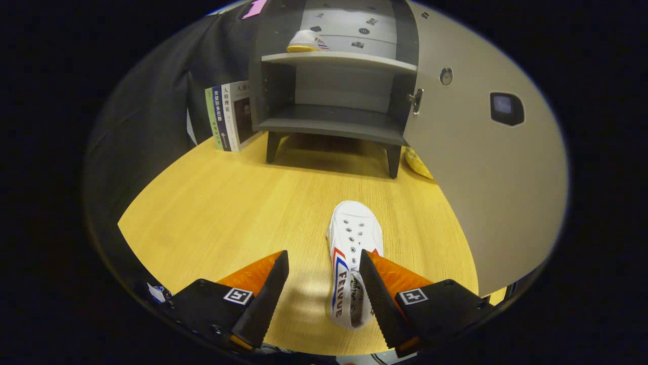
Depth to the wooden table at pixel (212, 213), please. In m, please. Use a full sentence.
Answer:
The camera depth at the wooden table at pixel (212, 213) is 0.257 m.
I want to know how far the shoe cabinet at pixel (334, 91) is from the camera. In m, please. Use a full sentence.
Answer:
The distance from the camera to the shoe cabinet at pixel (334, 91) is 0.475 m.
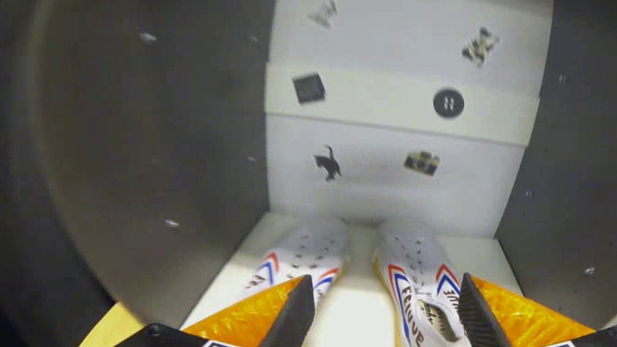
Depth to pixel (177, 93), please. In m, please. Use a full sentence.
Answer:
The camera depth at pixel (177, 93) is 0.220 m.
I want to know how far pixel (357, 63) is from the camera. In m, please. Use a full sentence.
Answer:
The distance from the camera to pixel (357, 63) is 0.333 m.
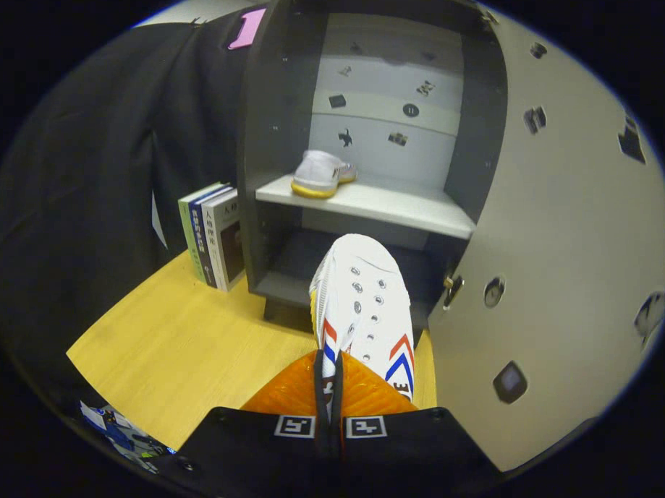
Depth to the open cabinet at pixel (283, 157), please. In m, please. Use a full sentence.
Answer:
The camera depth at the open cabinet at pixel (283, 157) is 0.405 m.
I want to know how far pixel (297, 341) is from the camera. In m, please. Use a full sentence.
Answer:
The distance from the camera to pixel (297, 341) is 0.439 m.
